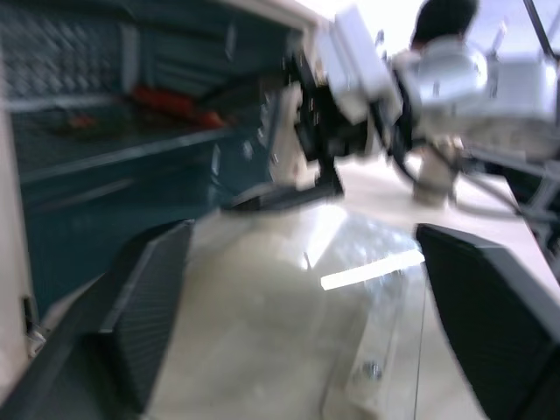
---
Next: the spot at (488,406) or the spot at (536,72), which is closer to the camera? the spot at (488,406)
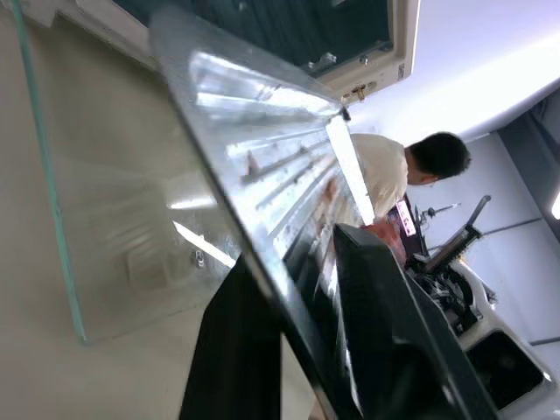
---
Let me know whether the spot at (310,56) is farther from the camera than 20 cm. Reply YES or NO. YES
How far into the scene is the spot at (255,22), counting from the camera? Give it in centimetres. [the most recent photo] roughly 35.8 cm
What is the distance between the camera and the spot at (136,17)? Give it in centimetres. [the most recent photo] roughly 19.5 cm
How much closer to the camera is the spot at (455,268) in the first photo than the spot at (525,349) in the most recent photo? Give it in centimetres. 10.9 cm
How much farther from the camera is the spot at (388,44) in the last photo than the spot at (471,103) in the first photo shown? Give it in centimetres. 8.0 cm
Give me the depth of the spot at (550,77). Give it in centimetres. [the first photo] roughly 22.4 cm
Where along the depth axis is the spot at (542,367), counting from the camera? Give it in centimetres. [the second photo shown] roughly 18.9 cm
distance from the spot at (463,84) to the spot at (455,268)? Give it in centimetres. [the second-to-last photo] roughly 19.0 cm
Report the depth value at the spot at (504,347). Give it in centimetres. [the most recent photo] roughly 19.5 cm
